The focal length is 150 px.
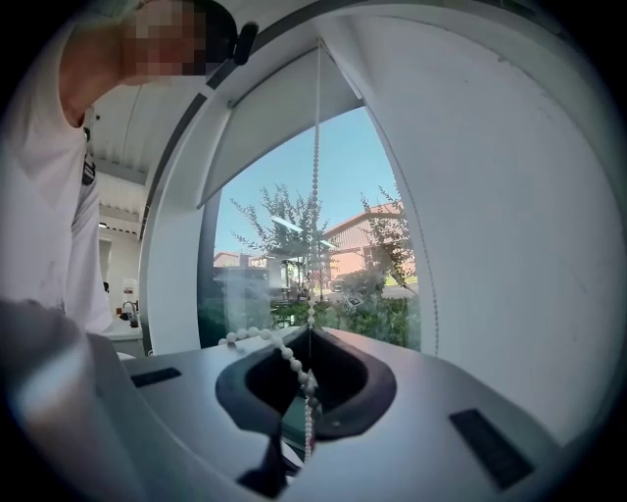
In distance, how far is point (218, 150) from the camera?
59.8cm

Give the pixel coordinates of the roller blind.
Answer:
(279, 113)

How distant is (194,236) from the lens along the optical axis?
553 mm

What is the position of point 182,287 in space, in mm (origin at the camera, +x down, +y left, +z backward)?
(146, 547, -489)

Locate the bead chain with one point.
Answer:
[314, 196]

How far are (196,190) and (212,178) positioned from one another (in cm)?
11.8

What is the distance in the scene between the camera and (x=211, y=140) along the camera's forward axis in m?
0.64

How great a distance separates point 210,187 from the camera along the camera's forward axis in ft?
1.76

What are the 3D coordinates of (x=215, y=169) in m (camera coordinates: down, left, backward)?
(-0.386, 0.460, -0.559)

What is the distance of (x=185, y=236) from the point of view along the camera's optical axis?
523mm

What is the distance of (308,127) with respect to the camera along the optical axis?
1.020 feet

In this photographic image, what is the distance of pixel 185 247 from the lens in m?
0.52

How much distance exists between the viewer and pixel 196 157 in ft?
1.86
